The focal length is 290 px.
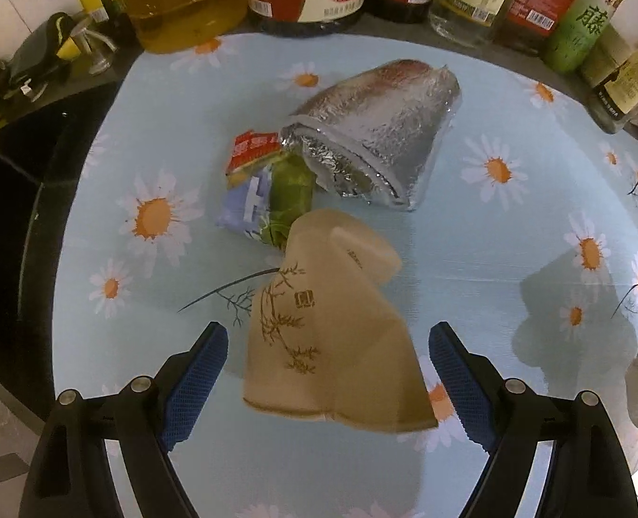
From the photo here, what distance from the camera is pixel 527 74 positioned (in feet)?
0.593

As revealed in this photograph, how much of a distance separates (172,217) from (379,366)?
0.138 meters

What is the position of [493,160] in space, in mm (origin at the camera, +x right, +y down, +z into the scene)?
(116, -66, 161)

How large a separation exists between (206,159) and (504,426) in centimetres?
18.9

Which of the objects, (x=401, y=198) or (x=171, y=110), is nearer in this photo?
(x=401, y=198)

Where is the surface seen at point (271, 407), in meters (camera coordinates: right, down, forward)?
(-0.019, 0.059, 0.104)

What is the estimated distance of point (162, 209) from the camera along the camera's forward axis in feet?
0.511

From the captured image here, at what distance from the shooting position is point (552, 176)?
16.0cm

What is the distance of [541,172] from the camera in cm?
16.0

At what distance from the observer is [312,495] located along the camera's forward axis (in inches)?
4.91

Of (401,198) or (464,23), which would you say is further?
(464,23)

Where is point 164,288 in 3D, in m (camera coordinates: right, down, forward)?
(-0.087, 0.017, 0.147)

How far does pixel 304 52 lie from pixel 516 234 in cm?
19.7

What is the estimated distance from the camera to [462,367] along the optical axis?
8.1 cm

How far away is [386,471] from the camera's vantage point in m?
0.127

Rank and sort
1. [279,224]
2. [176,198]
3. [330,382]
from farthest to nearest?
[176,198] > [279,224] > [330,382]

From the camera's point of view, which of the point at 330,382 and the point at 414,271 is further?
the point at 414,271

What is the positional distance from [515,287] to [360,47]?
0.669 feet

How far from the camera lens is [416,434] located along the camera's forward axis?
0.431 feet

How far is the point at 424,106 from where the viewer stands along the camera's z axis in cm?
10.6

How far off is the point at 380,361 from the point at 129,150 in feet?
0.666

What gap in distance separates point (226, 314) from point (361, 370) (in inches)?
3.29

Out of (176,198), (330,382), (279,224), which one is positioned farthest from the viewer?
(176,198)
